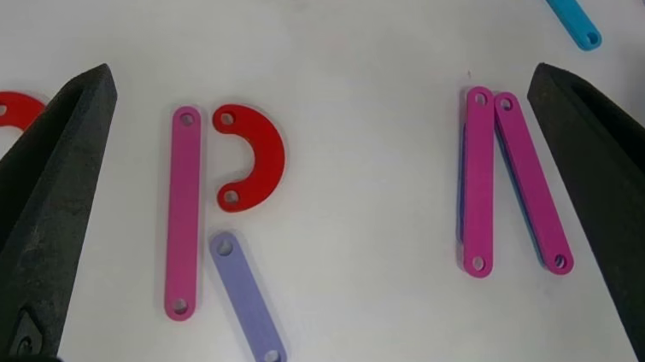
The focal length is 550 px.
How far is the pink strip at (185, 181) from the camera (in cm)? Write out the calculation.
Physical span: about 13.0 cm
Edges: (179, 320), (189, 106)
Span in pixels = sqrt((189 - 179)^2 + (320 - 106)^2) = 214 px
Depth = focal length * physical span / span in pixels = 550 * 13.0 / 214 = 33.4 cm
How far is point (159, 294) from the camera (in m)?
0.327
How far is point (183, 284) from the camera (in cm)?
32.6
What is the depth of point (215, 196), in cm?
34.8
